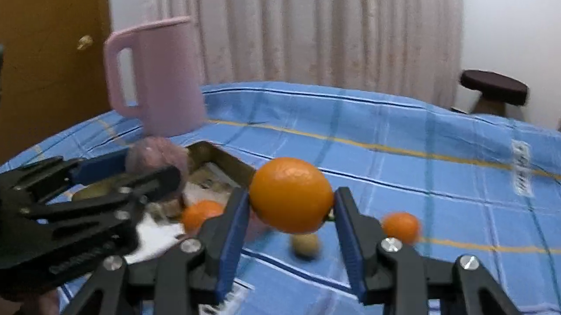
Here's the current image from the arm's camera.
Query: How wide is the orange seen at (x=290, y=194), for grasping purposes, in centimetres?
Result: 3.6 cm
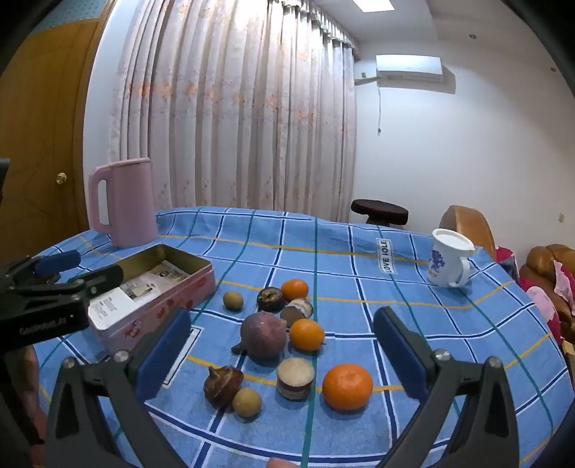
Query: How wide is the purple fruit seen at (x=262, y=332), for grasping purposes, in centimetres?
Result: 4.7 cm
